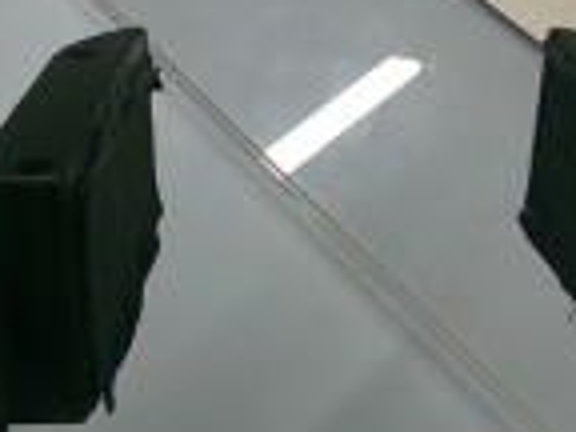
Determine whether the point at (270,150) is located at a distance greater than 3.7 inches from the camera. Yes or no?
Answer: yes
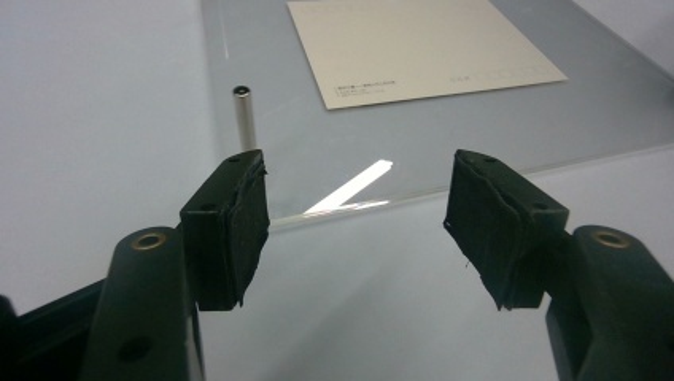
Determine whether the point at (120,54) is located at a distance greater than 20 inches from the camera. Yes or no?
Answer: no
